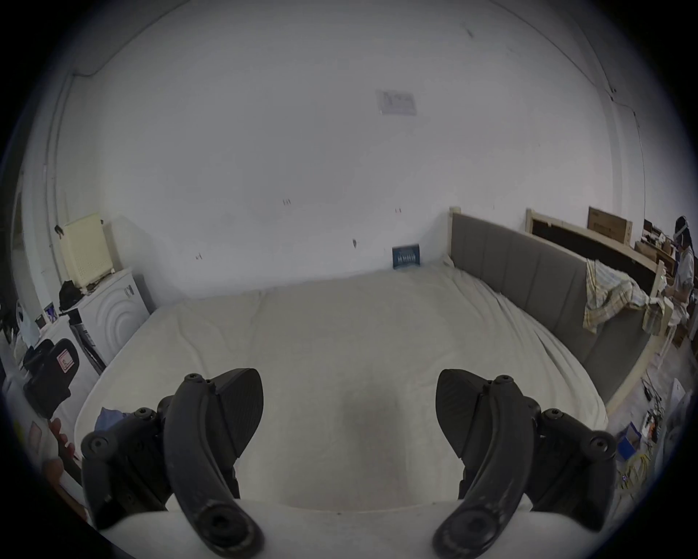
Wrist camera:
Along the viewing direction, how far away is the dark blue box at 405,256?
around 124.5 centimeters
